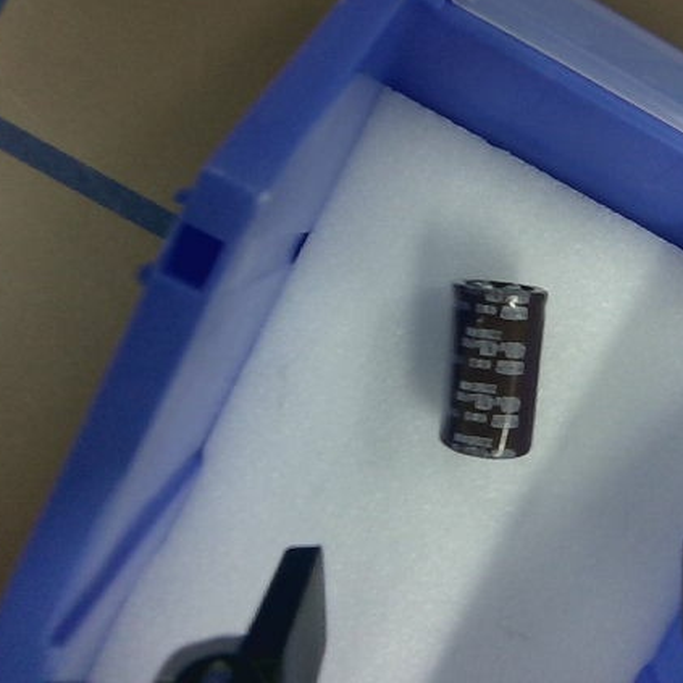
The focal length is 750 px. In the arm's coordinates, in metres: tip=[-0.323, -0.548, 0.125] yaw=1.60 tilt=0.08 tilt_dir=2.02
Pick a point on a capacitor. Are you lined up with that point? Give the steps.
Capacitor: at (499, 315)
Going straight down, the gripper lands at: (460, 453)
Gap right in the image: about 0.013 m
Gap up in the image: about 0.047 m
Image right, in the arm's axes = (cos(yaw), sin(yaw)) = (cos(1.60), sin(1.60)) = (-0.029, 1.000)
Image up, in the arm's axes = (-sin(yaw), cos(yaw)) = (-1.000, -0.029)
Move = gap right * image right + gap up * image up = 0.013 * (-0.029, 1.000) + 0.047 * (-1.000, -0.029) = (-0.047, 0.012) m
Target = tip + move = (-0.323, -0.548) + (-0.047, 0.012) = (-0.370, -0.536) m
Distance to move = sqrt((-0.047)^2 + 0.012^2) = 0.049 m
Lined up (within 0.02 m)? 0.049 >= 0.02, so no
